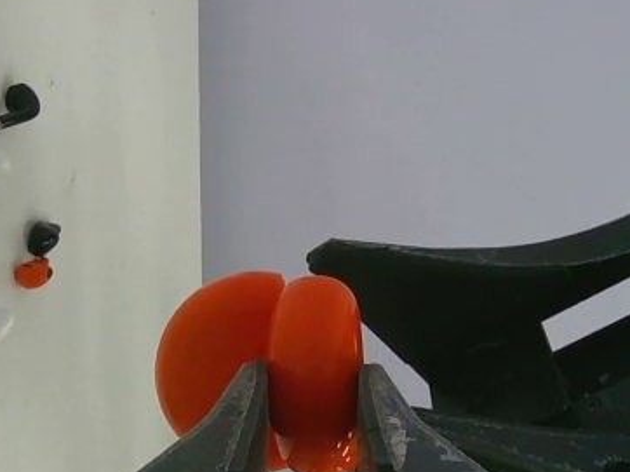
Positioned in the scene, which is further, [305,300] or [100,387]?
[100,387]

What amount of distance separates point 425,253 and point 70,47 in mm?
274

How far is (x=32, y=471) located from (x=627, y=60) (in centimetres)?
75.9

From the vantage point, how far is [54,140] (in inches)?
14.97

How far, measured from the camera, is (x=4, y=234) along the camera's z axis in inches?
12.62

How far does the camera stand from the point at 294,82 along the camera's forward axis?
82.4cm

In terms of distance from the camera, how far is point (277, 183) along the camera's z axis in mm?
828

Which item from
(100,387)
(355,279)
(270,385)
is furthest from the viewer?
(100,387)

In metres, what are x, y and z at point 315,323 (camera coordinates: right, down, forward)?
(0.000, 0.018, 0.140)

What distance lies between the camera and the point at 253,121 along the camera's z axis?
0.827 m

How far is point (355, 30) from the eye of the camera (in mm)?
819

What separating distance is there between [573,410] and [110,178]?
35.2cm

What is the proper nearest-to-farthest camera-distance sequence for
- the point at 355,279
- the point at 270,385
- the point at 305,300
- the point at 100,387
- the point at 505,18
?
the point at 270,385, the point at 305,300, the point at 355,279, the point at 100,387, the point at 505,18

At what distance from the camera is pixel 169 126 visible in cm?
63.0

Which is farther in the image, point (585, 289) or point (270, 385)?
point (585, 289)

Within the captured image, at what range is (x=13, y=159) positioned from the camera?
331 mm

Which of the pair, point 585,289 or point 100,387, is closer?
point 585,289

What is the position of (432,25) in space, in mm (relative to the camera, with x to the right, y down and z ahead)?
(138, -246, 813)

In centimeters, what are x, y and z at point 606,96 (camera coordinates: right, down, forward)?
(34.2, -16.3, 80.2)

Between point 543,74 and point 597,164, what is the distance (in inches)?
4.89

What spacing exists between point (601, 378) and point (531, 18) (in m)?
0.670

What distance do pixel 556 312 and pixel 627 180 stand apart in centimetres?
63.4

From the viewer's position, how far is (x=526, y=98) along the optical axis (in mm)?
808
